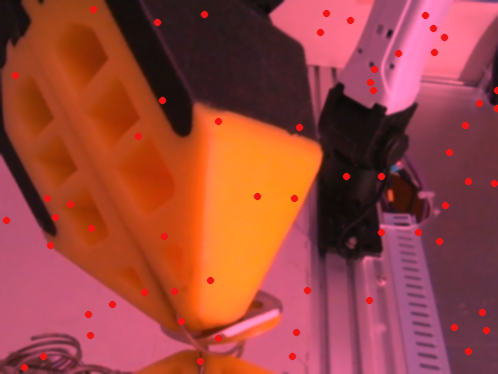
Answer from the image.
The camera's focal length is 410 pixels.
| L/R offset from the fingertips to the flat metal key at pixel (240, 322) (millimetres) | 7 to the right |
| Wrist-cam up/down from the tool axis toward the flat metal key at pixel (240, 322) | up |
